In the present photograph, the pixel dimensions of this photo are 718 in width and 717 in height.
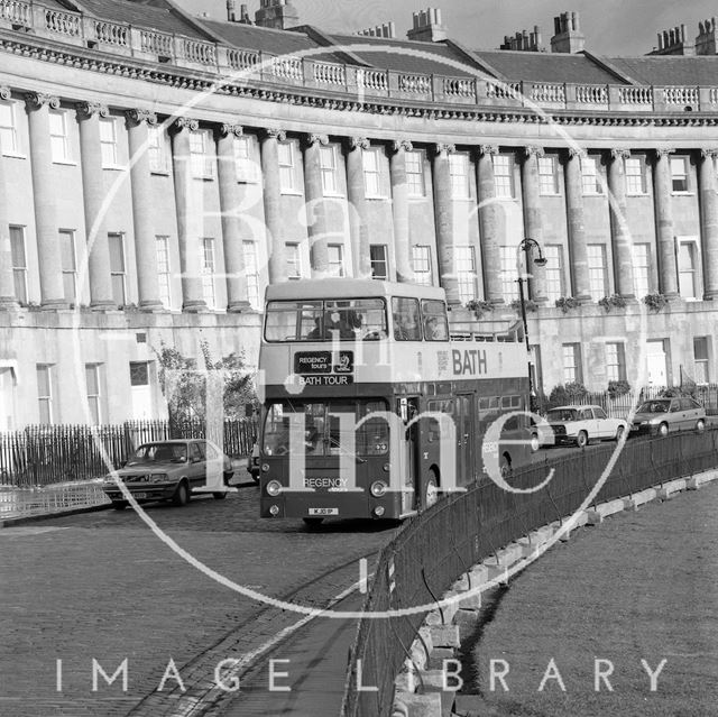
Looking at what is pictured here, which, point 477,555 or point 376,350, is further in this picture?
point 376,350

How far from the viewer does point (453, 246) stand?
75.6 meters

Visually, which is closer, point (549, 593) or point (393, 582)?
point (393, 582)

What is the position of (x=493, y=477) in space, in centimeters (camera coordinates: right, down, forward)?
(211, 187, 2519)

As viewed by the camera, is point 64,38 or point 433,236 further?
point 433,236

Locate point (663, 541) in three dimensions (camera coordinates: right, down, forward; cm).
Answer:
(566, 340, 2969)

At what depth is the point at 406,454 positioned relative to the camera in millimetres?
29344

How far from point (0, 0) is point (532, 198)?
3321 centimetres

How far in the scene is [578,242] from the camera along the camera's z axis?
7944 centimetres

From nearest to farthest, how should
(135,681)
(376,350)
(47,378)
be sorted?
(135,681), (376,350), (47,378)

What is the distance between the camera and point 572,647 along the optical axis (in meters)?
18.1

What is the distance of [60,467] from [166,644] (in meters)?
29.2

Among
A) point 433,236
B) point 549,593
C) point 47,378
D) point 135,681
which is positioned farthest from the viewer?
point 433,236

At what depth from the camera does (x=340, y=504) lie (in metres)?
29.2

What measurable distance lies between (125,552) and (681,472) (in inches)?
712

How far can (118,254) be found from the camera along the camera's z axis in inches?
2329

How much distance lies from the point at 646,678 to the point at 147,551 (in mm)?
12615

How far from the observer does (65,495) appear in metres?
41.0

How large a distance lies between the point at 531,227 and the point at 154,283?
81.6ft

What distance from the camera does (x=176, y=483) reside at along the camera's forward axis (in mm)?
38000

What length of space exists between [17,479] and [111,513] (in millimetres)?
8540

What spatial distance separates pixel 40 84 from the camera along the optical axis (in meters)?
54.6

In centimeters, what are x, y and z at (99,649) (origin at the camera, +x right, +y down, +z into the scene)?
(-276, 308, 1695)
